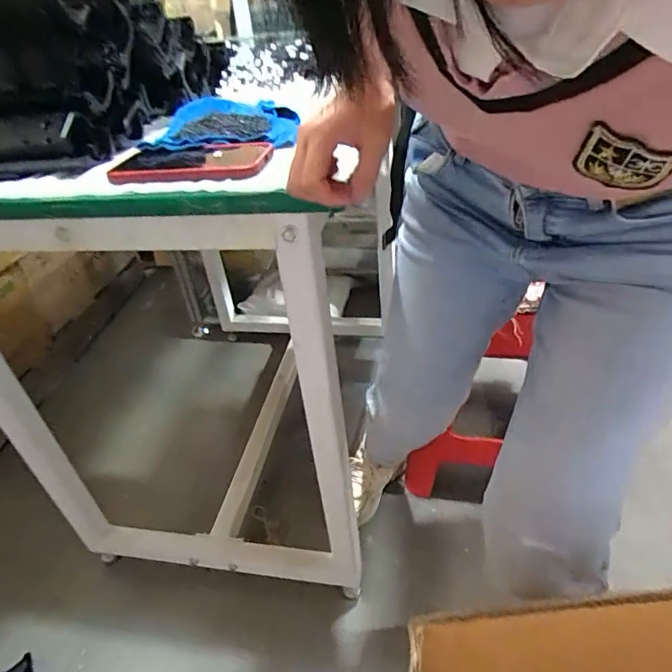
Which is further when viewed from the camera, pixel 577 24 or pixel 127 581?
pixel 127 581

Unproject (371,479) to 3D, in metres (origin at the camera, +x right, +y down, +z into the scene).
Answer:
(0.077, 0.309, 1.067)

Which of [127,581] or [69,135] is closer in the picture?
[69,135]

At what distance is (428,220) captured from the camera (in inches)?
21.59

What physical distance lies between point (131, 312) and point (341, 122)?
164.9cm

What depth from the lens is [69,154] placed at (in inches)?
21.33

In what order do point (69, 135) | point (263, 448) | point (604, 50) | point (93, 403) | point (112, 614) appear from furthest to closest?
1. point (93, 403)
2. point (263, 448)
3. point (112, 614)
4. point (69, 135)
5. point (604, 50)

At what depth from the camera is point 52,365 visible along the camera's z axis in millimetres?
1494

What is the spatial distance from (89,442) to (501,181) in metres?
1.570

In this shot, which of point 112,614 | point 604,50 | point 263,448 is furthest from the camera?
point 263,448

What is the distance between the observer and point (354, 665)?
0.868 meters

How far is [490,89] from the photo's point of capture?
0.231 meters

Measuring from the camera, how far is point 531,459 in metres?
0.479

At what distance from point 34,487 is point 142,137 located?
1.215 meters

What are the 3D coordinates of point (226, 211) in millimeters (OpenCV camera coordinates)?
(-106, -121, 482)

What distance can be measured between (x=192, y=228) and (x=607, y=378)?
0.416 m

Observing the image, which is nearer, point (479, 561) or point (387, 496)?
point (479, 561)

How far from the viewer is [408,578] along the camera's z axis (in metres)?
0.983

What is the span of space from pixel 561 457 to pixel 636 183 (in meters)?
0.294

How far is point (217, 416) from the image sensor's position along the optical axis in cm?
157.6

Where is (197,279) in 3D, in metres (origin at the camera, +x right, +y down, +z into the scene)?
(-0.452, -0.184, 1.627)

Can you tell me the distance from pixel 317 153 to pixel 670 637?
0.910 meters

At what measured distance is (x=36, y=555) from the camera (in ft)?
4.681
